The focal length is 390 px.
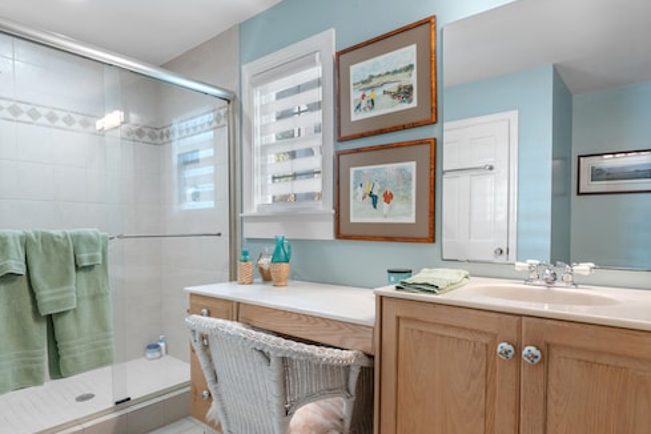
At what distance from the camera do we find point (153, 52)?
3025mm

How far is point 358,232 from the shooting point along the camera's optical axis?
6.41ft

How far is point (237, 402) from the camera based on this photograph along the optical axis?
1238 mm

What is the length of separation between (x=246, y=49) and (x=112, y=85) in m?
1.06

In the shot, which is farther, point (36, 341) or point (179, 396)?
point (179, 396)

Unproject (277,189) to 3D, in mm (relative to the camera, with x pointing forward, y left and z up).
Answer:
(2375, 287, 160)

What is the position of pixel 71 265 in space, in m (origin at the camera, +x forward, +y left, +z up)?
(1.87, 1.21, -0.24)

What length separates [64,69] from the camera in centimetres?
271

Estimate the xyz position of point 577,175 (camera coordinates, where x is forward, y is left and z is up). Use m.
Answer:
(1.35, -0.87, 0.14)

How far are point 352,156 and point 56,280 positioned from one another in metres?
1.52

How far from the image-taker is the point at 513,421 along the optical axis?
984 millimetres

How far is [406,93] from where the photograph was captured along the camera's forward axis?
70.6 inches

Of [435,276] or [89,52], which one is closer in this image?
[435,276]

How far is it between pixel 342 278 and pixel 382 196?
497 millimetres

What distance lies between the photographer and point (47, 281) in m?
1.79

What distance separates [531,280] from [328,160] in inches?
44.7

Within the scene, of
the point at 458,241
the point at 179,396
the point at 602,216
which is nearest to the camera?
the point at 602,216

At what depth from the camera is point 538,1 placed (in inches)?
57.8

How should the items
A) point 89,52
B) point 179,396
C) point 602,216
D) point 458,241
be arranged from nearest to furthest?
point 602,216 → point 458,241 → point 89,52 → point 179,396

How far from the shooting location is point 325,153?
2.09 m

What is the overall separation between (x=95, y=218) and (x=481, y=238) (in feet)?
8.17

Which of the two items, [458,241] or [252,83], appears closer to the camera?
[458,241]

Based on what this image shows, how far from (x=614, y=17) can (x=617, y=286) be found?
2.95ft
